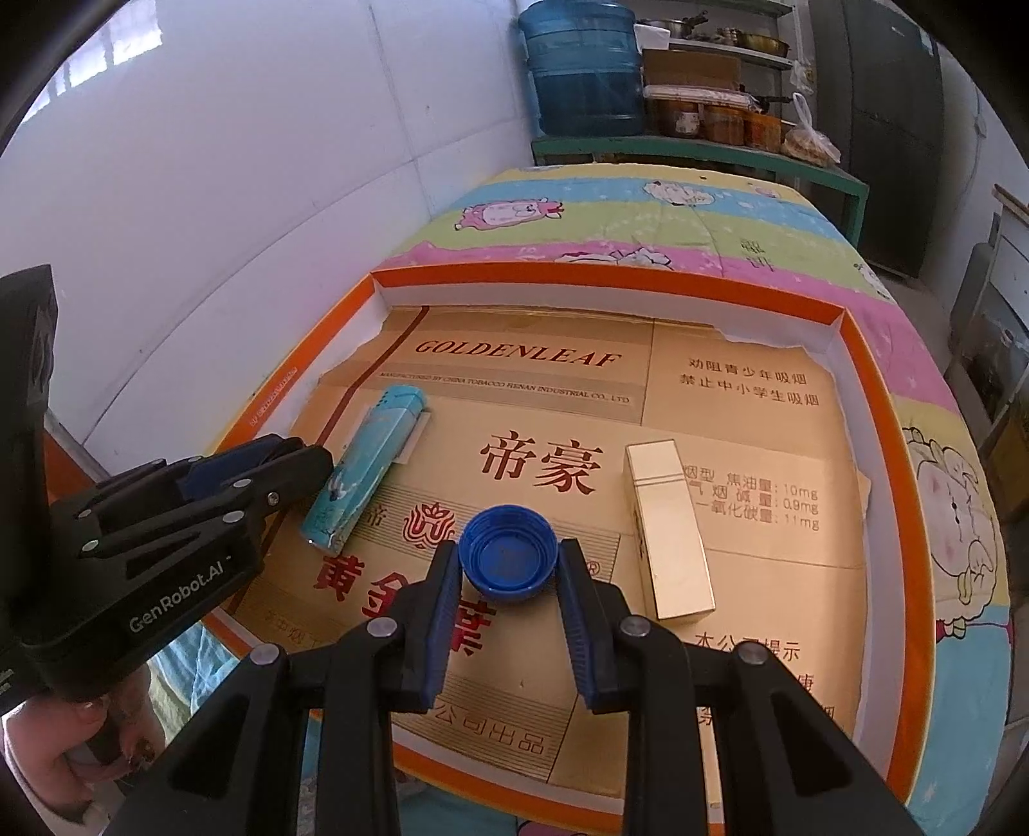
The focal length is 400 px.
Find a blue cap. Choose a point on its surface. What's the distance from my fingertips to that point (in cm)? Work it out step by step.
Where the fingertips would meet: at (513, 558), depth ~ 12.9 cm
Blue cap: at (505, 546), depth ~ 12.6 cm
Ahead = object depth - fingertip depth = 12.6 - 12.9 = -0.3 cm
Right of the fingertips ~ -0.3 cm
Down from the fingertips ~ -0.5 cm
Straight-line distance = sqrt(ahead**2 + right**2 + down**2) = sqrt((-0.3)**2 + (-0.3)**2 + (-0.5)**2) = 0.7 cm
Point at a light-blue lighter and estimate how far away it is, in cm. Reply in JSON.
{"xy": [387, 425], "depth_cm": 16.5}
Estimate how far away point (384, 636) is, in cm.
7.4
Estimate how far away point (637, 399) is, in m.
0.17
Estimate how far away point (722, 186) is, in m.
0.38
